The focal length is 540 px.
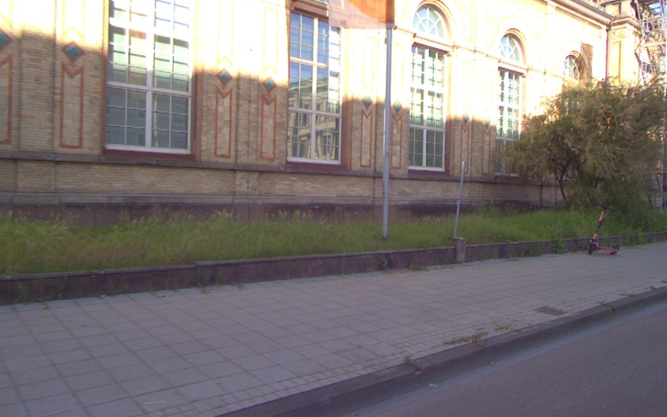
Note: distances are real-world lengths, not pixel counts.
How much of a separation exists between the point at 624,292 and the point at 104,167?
10.4 metres

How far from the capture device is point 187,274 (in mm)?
7086

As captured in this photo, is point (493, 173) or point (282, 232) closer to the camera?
point (282, 232)

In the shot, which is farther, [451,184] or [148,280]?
[451,184]

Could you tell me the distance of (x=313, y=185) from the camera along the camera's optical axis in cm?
1552

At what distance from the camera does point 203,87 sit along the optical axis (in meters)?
13.4

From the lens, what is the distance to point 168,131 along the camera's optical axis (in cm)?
1312

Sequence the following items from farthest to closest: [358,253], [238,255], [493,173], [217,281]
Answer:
[493,173] → [358,253] → [238,255] → [217,281]

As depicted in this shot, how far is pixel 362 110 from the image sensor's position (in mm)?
16618

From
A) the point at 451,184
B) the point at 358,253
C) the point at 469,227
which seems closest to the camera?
the point at 358,253

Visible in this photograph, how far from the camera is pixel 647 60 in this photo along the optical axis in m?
27.7

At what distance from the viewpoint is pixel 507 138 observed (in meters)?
22.1

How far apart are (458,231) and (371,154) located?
6.36m

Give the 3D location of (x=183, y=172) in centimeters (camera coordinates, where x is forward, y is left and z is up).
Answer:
(1308, 364, 85)

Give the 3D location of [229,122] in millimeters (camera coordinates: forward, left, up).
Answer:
(13837, 2665, 2124)

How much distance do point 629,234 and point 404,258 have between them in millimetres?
9112

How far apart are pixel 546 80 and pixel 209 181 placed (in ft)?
53.0

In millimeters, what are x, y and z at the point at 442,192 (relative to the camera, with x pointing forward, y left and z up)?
(19014, -3828, 527)

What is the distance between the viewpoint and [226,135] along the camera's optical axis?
13784 millimetres

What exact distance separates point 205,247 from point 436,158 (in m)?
15.5

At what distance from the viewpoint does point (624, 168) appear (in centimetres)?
1682

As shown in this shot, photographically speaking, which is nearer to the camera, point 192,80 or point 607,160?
point 192,80

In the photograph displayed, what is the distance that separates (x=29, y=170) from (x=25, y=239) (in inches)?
215
